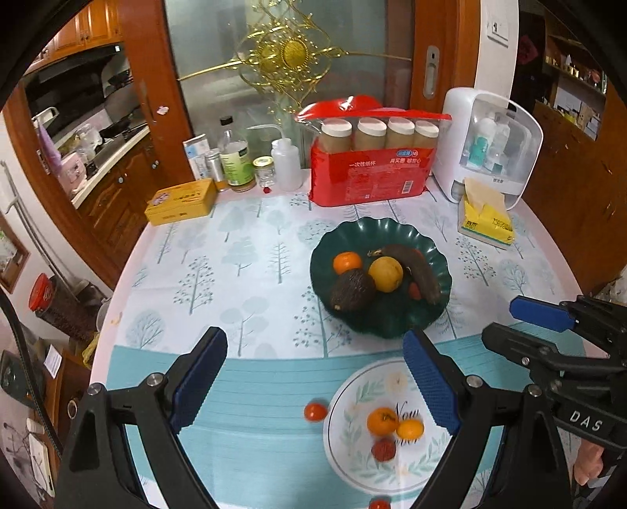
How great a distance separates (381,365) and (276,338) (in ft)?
0.525

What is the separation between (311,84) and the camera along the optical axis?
47.3cm

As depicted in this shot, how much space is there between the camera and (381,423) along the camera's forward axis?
0.234m

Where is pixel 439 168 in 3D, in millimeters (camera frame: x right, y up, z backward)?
(329, 251, -527)

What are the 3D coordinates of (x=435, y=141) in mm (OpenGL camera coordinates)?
(259, 260, -412)

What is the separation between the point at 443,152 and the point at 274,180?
43.4cm

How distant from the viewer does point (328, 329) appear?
351 mm

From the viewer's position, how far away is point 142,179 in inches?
52.25

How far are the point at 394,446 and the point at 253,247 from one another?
0.414 meters

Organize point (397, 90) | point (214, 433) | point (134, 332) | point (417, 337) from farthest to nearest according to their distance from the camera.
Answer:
1. point (397, 90)
2. point (134, 332)
3. point (214, 433)
4. point (417, 337)

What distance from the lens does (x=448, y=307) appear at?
0.357 meters

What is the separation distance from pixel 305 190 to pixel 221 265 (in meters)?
0.276

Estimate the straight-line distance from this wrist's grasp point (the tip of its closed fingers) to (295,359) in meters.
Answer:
0.220

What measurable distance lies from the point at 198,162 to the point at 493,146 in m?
0.775

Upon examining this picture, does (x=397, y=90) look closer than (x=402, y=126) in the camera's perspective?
No

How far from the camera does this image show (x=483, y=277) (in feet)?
1.267

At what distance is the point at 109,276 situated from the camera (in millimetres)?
990

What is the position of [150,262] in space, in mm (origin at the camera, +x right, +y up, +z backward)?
(-364, 7, -457)

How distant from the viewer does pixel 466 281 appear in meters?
0.385

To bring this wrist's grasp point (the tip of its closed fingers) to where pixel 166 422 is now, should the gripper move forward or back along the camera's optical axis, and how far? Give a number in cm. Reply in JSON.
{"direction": "back", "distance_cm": 7.9}

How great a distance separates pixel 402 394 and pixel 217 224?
49.3 centimetres

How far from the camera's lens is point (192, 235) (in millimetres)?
499

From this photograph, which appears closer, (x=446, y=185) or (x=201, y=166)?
(x=446, y=185)

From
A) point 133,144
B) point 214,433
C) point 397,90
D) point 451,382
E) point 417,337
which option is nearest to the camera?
point 451,382

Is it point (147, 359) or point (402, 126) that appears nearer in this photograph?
point (147, 359)

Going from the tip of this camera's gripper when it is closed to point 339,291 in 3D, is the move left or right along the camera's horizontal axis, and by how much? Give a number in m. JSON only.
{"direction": "right", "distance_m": 0.038}

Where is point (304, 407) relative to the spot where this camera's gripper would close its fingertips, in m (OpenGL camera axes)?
(-0.010, -0.155, -0.151)
